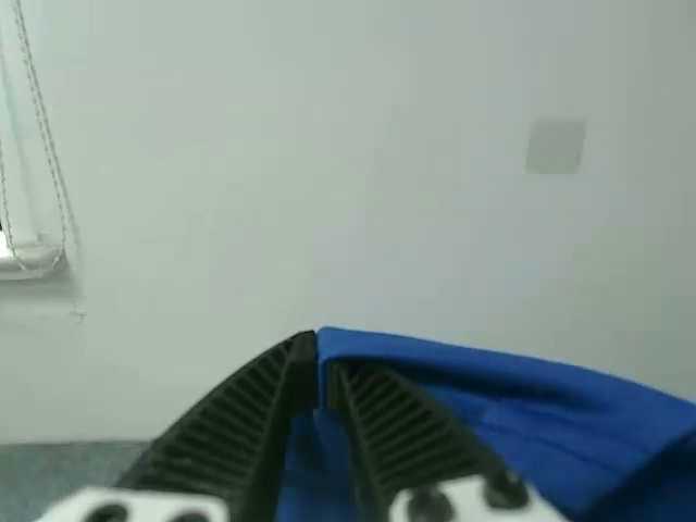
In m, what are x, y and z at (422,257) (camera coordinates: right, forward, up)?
(0.089, 0.573, 0.006)

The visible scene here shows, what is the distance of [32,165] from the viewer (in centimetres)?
53.8

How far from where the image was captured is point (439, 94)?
0.523 metres

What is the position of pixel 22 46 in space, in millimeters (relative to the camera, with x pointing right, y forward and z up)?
(-335, 506, 224)

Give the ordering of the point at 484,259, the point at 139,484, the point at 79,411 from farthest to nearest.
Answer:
1. the point at 79,411
2. the point at 484,259
3. the point at 139,484

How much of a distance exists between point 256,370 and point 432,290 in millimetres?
486

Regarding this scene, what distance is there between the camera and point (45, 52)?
1.674 ft

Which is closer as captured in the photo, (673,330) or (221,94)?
(221,94)

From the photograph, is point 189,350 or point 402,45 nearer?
point 402,45

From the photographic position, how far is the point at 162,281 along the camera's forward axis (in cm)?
58.2

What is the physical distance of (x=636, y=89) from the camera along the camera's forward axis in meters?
0.521

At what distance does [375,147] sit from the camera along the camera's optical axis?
1.767 ft

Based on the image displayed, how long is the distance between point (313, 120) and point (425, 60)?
132mm

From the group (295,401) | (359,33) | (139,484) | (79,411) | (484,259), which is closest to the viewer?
(139,484)

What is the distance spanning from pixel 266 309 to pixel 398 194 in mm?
208

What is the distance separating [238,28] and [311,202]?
0.634ft

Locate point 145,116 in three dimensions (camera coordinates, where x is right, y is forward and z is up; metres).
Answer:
(-0.216, 0.529, 0.156)

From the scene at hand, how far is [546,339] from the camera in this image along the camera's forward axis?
60.1cm

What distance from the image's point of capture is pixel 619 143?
1.760 ft

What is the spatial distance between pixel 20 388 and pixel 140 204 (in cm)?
29.6

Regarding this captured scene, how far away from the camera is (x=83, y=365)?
2.012 feet

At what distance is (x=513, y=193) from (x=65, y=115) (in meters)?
0.496

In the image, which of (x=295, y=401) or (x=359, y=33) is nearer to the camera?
(x=295, y=401)
